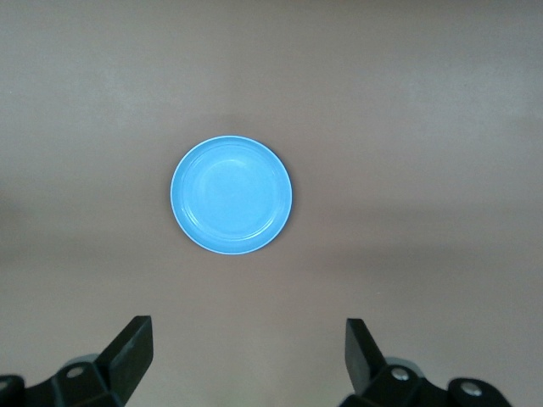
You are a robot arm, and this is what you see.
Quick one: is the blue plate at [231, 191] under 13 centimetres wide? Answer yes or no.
no
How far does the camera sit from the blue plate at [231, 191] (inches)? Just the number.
22
